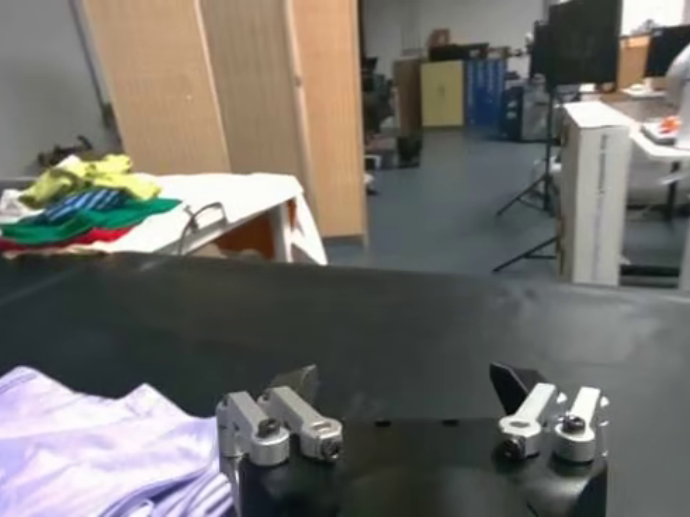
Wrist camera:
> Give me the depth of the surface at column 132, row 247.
867 mm.
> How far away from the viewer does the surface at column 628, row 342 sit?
406 mm.
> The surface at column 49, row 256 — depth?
859 mm.
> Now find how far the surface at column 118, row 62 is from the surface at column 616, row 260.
2244 mm.
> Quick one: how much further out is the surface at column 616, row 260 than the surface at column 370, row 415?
762 mm.
